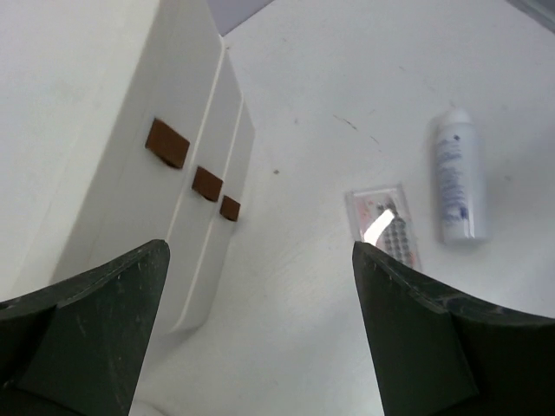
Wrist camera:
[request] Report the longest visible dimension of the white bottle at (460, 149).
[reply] Approx. 0.148 meters.
